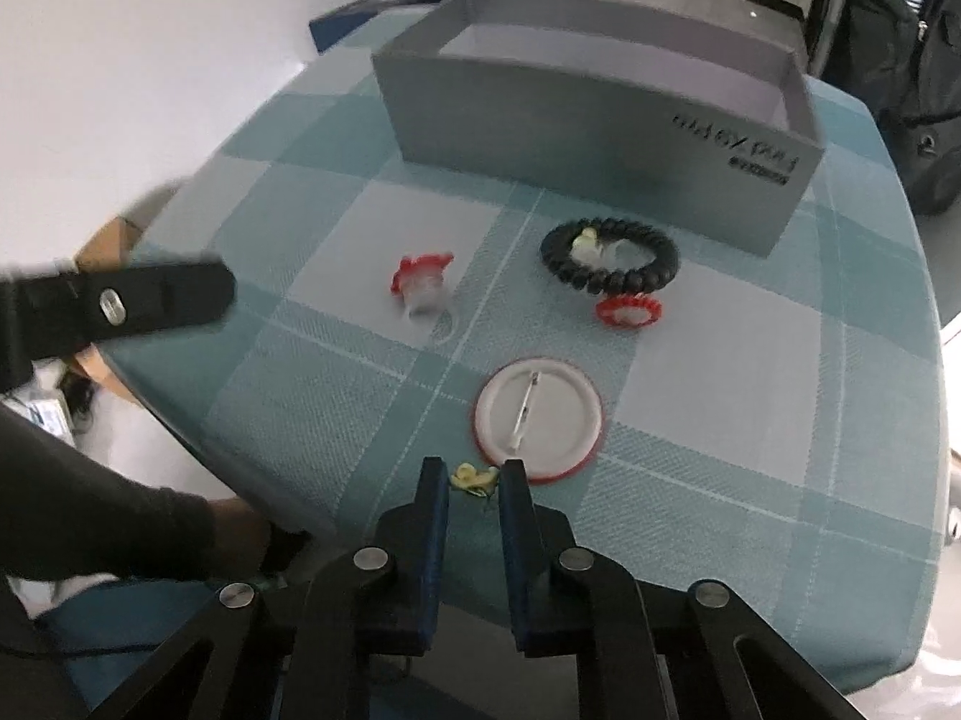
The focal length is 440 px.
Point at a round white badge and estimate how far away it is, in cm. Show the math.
Position in the image: (540, 411)
Endpoints: (480, 392), (597, 443)
Size in pixels = √((597 − 480)² + (443 − 392)²) = 128 px
Real size ≈ 4.1 cm
Distance from the camera = focal length × real size ÷ size in pixels = 440 × 4.1 ÷ 128 = 14.1 cm
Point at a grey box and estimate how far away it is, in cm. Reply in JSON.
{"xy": [679, 120], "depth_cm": 12.6}
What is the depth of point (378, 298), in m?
0.173
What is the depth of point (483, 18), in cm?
20.2
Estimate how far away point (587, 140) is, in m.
0.153
